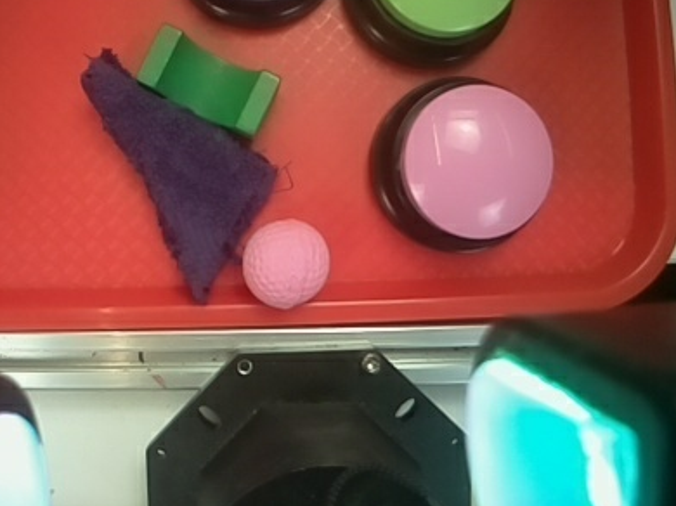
3D distance between the pink dimpled ball @ (285, 264) and the small green block @ (207, 78) - 9.7 cm
the pink dimpled ball @ (285, 264) breadth - 4.1 cm
camera-to-pink button @ (475, 163) distance - 25.9 cm
distance from the dark purple knitted cloth @ (182, 167) to the pink button @ (475, 163) - 13.5 cm
